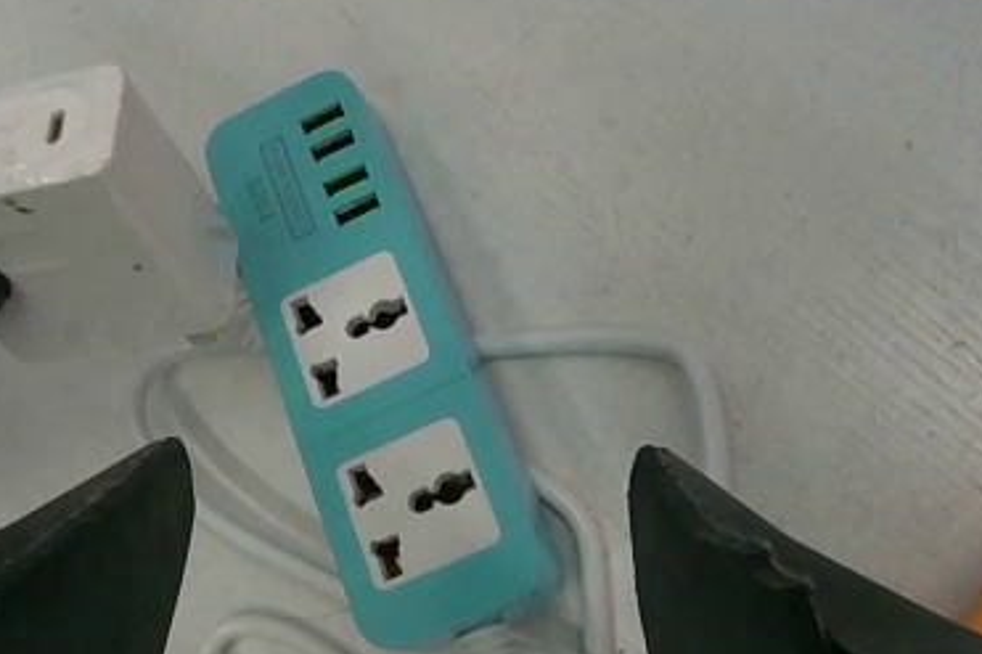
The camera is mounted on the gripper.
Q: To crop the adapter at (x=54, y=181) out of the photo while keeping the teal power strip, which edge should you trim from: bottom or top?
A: Top
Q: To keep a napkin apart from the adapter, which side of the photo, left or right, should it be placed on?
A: Right
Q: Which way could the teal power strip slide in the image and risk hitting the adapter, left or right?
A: Left
